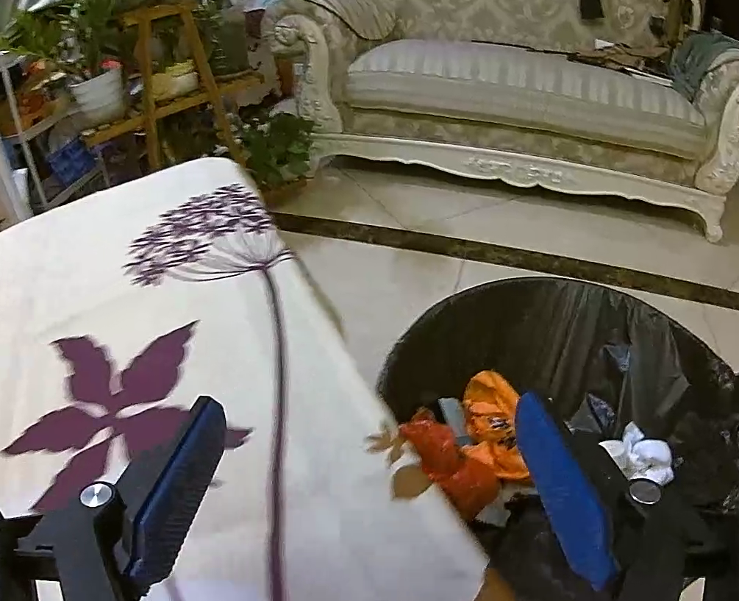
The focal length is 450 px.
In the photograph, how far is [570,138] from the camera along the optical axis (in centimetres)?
130.7

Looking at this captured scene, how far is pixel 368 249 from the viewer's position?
134.2 centimetres

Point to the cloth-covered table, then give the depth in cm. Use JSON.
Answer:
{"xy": [68, 306], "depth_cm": 25.0}

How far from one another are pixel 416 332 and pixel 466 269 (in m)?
0.969

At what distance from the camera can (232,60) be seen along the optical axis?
3.758 feet

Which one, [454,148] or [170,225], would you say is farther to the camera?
[454,148]

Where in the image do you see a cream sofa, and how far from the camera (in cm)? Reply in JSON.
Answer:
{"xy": [510, 101], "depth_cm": 126.8}

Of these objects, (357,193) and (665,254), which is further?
(357,193)

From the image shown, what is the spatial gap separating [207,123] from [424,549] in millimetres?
1330

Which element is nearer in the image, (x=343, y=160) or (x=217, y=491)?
(x=217, y=491)

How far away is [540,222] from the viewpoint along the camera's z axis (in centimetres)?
141.1

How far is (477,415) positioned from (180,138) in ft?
4.079

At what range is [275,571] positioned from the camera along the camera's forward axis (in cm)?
13.7

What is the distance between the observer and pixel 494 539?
0.253m

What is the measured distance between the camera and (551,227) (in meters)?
1.393

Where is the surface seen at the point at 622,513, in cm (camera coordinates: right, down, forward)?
(4.6, 4.0, 6.7)

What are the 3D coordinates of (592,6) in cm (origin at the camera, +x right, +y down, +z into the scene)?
(92.9, -121.0, 140.8)

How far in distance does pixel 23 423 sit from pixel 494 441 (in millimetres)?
300

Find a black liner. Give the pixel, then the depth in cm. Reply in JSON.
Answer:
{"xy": [570, 328], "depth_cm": 35.5}

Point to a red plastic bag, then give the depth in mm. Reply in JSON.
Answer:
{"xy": [437, 450], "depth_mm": 269}

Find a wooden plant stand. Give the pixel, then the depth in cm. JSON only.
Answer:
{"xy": [165, 84], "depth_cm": 102.5}

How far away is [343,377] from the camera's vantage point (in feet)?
0.665
